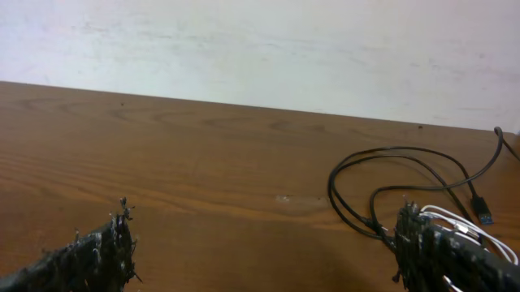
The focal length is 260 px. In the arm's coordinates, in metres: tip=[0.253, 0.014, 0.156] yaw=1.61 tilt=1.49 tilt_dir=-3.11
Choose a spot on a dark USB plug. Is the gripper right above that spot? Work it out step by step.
Dark USB plug: pixel (479, 205)
Spot straight below the gripper: below the picture
Gap right in the picture ≈ 0.314 m
Gap up in the picture ≈ 0.210 m
Picture right, in the arm's axes = (cos(yaw), sin(yaw)) = (cos(1.61), sin(1.61)) = (-0.039, 0.999)
Picture up, in the arm's axes = (-sin(yaw), cos(yaw)) = (-0.999, -0.039)
Move = gap right * picture right + gap up * picture up = 0.314 * (-0.039, 0.999) + 0.210 * (-0.999, -0.039) = (-0.222, 0.305) m
Goal = tip + move = (0.253, 0.014) + (-0.222, 0.305) = (0.031, 0.319) m
Length of the move = sqrt((-0.222)^2 + 0.305^2) = 0.377 m
Lined up (within 0.02 m)? 0.377 >= 0.02, so no
